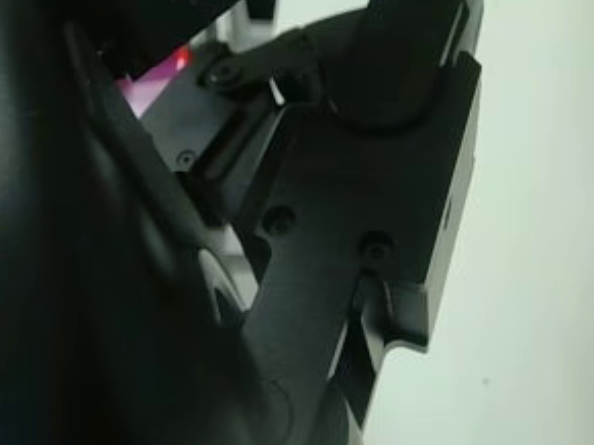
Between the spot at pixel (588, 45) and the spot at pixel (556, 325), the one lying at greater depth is the spot at pixel (556, 325).
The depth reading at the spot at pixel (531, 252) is 6.8 in.
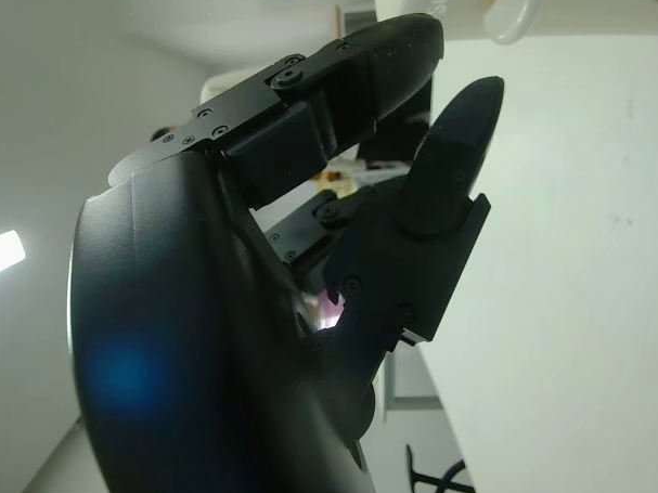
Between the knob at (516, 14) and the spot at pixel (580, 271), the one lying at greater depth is the spot at pixel (580, 271).
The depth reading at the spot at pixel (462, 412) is 22.6 in.
